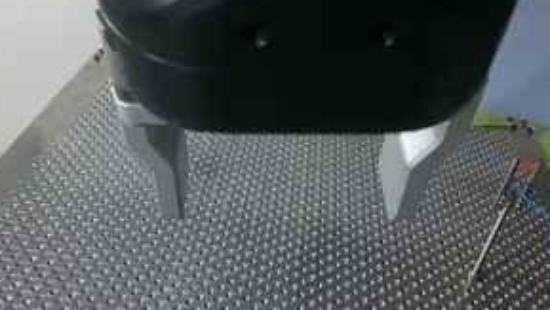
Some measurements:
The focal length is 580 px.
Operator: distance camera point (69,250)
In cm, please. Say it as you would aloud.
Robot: Sixty-four centimetres
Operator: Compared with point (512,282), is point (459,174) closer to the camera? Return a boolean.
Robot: False
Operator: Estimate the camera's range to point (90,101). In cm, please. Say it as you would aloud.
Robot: Ninety-three centimetres
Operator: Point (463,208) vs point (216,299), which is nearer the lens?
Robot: Point (216,299)
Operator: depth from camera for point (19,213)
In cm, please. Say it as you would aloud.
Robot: Sixty-eight centimetres
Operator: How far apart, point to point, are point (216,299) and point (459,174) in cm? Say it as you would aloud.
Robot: Forty-eight centimetres
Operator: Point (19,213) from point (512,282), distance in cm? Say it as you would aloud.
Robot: Sixty centimetres
